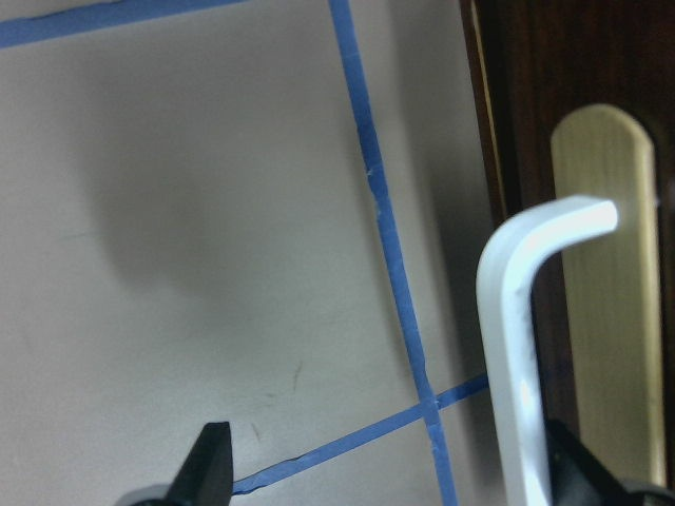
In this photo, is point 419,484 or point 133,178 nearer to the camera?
point 133,178

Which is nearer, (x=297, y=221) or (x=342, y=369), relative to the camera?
(x=297, y=221)

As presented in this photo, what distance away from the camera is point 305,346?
0.867 feet

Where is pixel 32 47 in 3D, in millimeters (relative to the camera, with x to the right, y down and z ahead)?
(-127, -86, 201)

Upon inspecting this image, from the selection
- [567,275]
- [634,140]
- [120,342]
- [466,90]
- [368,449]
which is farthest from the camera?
[368,449]

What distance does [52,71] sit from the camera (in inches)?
8.06

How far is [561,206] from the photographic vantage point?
14.7 centimetres

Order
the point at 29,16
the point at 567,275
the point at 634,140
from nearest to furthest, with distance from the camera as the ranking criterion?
the point at 634,140 → the point at 567,275 → the point at 29,16

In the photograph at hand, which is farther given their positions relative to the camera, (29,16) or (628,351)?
(29,16)

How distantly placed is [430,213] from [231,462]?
172 millimetres

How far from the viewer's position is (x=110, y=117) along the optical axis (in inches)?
8.45

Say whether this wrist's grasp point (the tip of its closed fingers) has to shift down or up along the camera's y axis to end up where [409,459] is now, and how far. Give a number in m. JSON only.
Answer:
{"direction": "down", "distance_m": 0.068}

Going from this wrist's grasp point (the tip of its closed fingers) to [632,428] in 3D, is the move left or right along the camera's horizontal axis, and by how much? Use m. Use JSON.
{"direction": "right", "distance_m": 0.079}

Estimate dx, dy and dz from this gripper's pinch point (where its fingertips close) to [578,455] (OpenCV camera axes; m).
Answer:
(0.046, -0.008, -0.040)

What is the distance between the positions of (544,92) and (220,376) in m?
0.198

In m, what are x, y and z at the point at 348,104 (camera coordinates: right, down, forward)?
(0.004, -0.075, 0.245)

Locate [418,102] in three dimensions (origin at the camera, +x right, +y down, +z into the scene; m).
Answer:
(0.041, -0.080, 0.256)

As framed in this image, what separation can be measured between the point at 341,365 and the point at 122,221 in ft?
0.444

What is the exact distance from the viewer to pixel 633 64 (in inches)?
5.46

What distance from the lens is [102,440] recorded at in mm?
242

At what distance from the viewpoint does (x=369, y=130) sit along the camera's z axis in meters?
0.251

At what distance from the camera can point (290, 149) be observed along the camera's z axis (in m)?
0.241

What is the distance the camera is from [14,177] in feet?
0.684

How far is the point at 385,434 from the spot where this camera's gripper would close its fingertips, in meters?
0.141

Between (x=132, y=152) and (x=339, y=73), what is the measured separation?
0.105 m

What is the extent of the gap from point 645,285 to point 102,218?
8.39 inches

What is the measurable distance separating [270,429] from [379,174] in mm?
150
